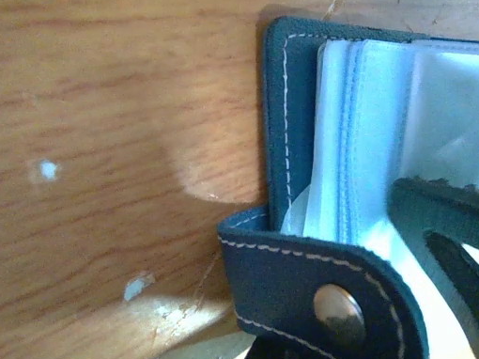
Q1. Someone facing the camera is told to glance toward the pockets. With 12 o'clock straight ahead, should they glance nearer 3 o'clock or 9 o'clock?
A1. 9 o'clock

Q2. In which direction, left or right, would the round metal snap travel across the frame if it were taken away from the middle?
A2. right

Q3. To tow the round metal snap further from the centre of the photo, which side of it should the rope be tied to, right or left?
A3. right

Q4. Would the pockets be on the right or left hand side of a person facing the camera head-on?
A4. left

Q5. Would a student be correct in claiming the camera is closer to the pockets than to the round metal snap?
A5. no

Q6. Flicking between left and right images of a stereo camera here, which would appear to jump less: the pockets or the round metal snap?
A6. the pockets

